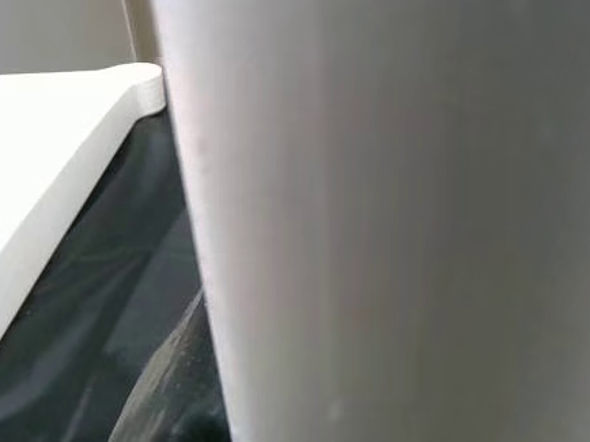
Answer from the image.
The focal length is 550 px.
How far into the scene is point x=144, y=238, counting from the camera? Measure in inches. Its depth is about 14.4 inches.
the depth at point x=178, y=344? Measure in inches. About 2.8 inches from the camera.
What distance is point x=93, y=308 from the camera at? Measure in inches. Roughly 12.0 inches from the viewpoint.
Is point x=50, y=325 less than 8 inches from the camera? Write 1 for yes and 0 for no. 0
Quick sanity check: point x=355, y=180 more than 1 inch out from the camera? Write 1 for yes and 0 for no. 1
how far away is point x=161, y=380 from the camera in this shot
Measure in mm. Somewhere near 67 millimetres.
